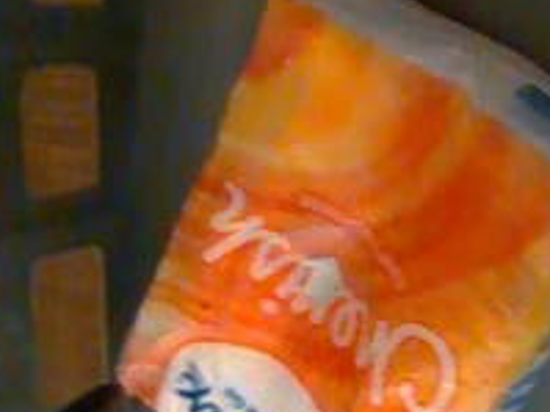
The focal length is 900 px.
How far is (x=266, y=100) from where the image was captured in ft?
0.401

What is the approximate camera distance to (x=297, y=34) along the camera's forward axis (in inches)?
4.67

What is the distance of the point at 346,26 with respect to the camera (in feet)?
0.381

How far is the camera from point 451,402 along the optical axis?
11.5 centimetres

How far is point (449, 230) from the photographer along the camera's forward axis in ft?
0.374

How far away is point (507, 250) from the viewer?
0.110m

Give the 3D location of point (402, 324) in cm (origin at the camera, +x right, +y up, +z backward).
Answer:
(1.7, -1.5, -11.7)

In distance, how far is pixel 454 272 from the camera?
114mm

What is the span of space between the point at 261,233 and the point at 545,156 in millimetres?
40

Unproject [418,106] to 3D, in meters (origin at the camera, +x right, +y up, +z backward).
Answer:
(0.019, 0.013, -0.114)

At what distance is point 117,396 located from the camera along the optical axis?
0.101 metres

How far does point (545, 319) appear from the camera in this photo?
4.35 inches

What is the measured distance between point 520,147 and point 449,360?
0.029 meters

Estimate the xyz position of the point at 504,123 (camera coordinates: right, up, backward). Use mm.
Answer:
(29, 10, -110)
